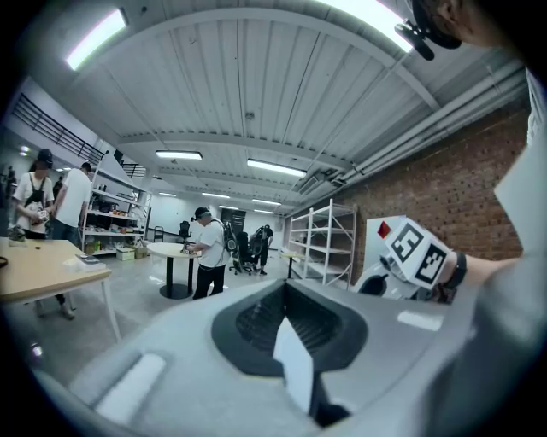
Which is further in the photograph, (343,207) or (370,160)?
(343,207)

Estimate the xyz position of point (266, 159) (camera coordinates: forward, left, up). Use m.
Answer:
(2.743, 0.291, 1.310)

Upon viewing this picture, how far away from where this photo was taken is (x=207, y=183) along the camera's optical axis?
4.141m

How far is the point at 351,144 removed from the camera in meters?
1.862

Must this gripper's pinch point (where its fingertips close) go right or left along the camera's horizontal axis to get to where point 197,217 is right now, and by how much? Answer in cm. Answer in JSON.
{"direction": "left", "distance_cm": 110.9}

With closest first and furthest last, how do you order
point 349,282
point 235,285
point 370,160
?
point 370,160, point 349,282, point 235,285

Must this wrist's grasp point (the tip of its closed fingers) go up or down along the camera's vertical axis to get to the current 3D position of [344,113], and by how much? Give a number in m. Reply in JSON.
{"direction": "up", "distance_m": 1.426}

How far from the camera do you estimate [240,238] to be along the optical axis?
351.6cm

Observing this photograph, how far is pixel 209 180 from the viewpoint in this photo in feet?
12.803

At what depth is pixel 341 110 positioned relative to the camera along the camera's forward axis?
127.9 centimetres

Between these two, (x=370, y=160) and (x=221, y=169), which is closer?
(x=370, y=160)

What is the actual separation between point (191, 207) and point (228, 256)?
13.063ft

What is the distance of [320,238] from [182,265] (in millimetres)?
3860

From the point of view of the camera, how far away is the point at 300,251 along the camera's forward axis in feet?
14.249

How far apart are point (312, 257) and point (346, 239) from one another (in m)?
1.568

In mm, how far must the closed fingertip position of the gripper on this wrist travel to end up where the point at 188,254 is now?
1971

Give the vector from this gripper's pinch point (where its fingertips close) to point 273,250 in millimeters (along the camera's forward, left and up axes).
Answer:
(4734, 208, -1245)

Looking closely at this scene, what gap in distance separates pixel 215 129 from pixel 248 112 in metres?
0.745

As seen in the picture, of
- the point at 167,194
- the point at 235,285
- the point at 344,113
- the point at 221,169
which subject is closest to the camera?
the point at 344,113

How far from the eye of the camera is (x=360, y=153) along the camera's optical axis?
201.2cm

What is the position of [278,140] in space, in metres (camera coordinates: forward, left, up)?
(2.089, 0.017, 1.370)

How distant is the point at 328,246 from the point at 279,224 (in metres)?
2.985

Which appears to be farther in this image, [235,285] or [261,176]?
[261,176]

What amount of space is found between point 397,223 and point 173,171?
17.605ft

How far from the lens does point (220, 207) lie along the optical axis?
15.534 feet

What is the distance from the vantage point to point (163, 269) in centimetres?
239.2

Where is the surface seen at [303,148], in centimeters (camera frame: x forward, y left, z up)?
(220.8, -46.1, 129.2)
